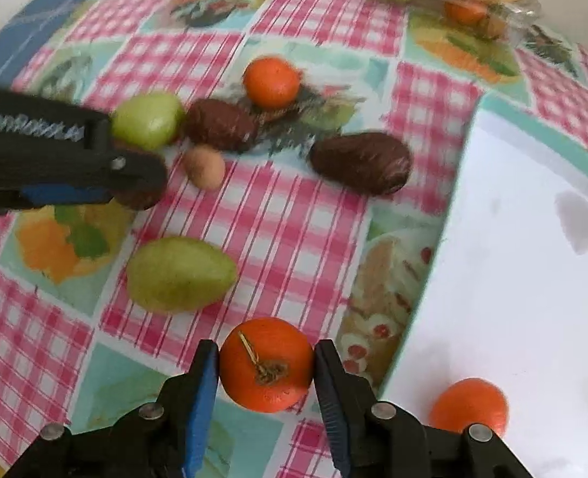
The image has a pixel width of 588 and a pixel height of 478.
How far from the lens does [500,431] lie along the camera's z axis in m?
0.11

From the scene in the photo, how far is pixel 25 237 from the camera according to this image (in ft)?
0.60

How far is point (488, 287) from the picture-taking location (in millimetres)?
160

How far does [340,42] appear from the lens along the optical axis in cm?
22.6

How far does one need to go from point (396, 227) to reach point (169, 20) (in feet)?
0.92

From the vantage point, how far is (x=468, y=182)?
18.2cm

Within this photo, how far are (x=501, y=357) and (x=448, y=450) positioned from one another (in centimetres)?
11.0

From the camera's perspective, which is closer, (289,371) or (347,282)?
(289,371)

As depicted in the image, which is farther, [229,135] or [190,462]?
[229,135]

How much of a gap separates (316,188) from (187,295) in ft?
0.31

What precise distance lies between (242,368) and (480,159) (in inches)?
7.46

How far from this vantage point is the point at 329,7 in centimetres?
24.8

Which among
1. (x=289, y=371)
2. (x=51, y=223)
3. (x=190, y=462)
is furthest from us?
(x=51, y=223)

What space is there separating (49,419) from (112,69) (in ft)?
0.93

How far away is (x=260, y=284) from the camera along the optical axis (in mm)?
168

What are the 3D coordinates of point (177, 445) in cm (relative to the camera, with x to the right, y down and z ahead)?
(-2.6, 4.8, 6.2)

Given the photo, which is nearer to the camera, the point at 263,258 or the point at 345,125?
the point at 263,258

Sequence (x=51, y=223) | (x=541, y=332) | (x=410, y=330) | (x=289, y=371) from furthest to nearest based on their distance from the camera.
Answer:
(x=51, y=223) → (x=541, y=332) → (x=410, y=330) → (x=289, y=371)

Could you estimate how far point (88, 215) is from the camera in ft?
0.61

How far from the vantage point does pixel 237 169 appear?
192 millimetres

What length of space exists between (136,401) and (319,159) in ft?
0.53

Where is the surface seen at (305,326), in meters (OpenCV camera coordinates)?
(0.006, 0.043, 0.160)

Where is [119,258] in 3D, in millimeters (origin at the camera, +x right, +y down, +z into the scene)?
(-102, 10, 175)
